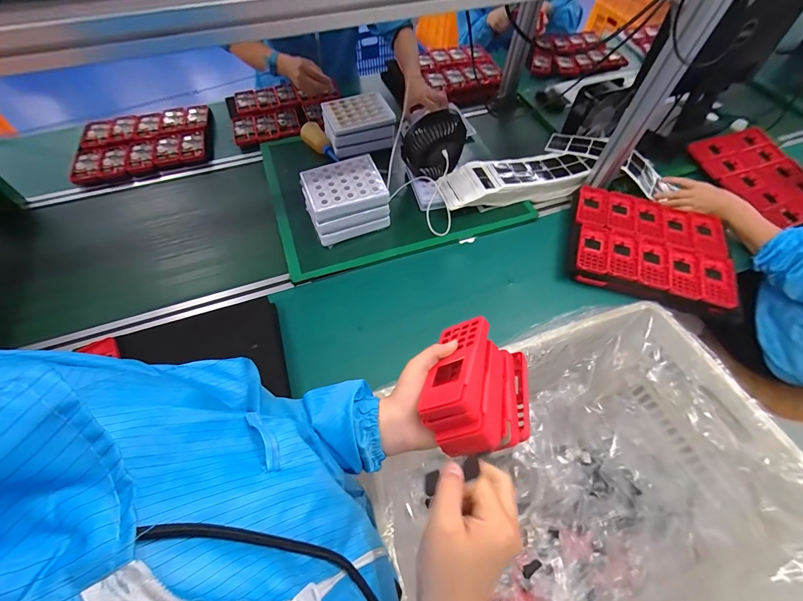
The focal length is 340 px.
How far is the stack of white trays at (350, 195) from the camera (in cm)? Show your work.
Opposite edges: (307, 211), (385, 185)
Actual size ≈ 18.6 cm
Apparent size = sqrt((385 - 307)^2 + (211 - 185)^2) = 82 px
Depth = focal length * actual size / apparent size = 340 * 18.6 / 82 = 77.1 cm
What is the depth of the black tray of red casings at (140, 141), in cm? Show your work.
Opposite edges: (72, 162), (212, 137)
Actual size ≈ 39.1 cm
Apparent size = sqrt((212 - 72)^2 + (162 - 137)^2) = 142 px
Depth = focal length * actual size / apparent size = 340 * 39.1 / 142 = 93.6 cm
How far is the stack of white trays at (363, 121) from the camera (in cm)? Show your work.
Opposite edges: (324, 132), (395, 116)
Actual size ≈ 19.6 cm
Apparent size = sqrt((395 - 324)^2 + (132 - 116)^2) = 73 px
Depth = focal length * actual size / apparent size = 340 * 19.6 / 73 = 91.3 cm
